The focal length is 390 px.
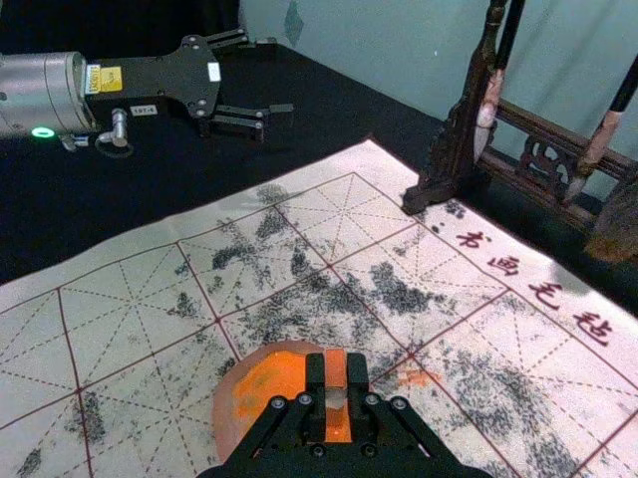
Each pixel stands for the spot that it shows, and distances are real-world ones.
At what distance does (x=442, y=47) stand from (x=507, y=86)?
9.7 centimetres

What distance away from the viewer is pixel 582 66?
34.4 centimetres

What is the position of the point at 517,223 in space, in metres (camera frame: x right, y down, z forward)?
(0.180, -0.014, 0.349)

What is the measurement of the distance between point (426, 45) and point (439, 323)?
1.170 feet

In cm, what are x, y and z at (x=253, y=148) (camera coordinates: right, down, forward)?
(-7.5, -10.8, 46.7)

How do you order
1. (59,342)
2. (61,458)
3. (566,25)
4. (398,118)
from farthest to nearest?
1. (398,118)
2. (566,25)
3. (59,342)
4. (61,458)

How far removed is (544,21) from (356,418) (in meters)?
0.39

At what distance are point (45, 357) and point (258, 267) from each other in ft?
0.53

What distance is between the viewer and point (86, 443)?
22.9 centimetres

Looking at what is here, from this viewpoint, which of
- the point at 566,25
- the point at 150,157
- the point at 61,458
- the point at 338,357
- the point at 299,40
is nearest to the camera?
the point at 338,357

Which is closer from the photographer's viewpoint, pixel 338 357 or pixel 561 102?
pixel 338 357

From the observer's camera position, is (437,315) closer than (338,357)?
No

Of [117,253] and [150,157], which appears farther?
[150,157]

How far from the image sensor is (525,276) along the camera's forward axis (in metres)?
0.30

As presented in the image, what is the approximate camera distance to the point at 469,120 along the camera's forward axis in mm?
318

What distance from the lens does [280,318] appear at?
11.37 inches

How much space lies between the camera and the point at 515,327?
27.2 centimetres

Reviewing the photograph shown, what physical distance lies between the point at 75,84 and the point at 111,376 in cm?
20.2

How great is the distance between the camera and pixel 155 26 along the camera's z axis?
2.575ft

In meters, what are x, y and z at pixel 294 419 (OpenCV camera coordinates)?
(-0.007, 0.058, 0.126)

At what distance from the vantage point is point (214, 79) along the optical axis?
29.2cm

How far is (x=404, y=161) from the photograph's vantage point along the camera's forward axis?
0.43 metres

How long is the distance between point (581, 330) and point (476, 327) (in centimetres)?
7.1
